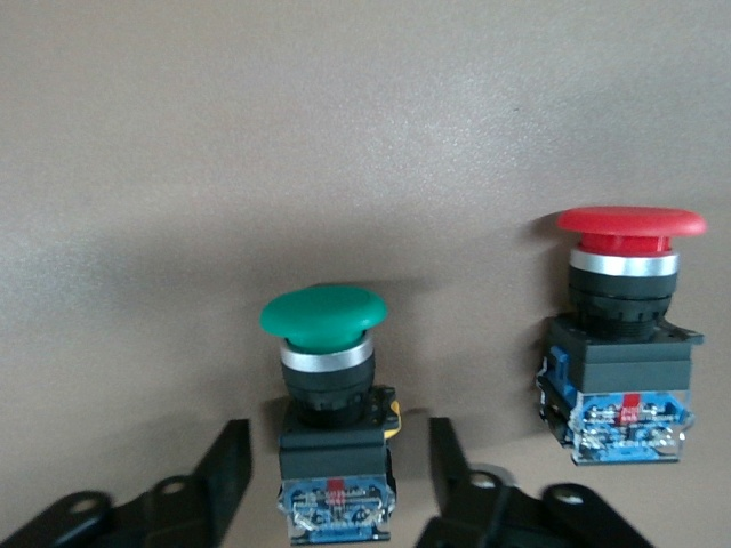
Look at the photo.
<question>gripper cam: up or down to line up with the glossy green-capped button located at (329, 400)? Reply in plain English.</question>
<answer>To line up on the glossy green-capped button located at (329, 400), the camera view shows the gripper should go up.</answer>
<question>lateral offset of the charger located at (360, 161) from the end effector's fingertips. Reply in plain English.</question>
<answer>I'd need a view that shows the charger, and this one doesn't.</answer>
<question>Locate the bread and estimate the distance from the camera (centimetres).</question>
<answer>I can't see the bread here.</answer>
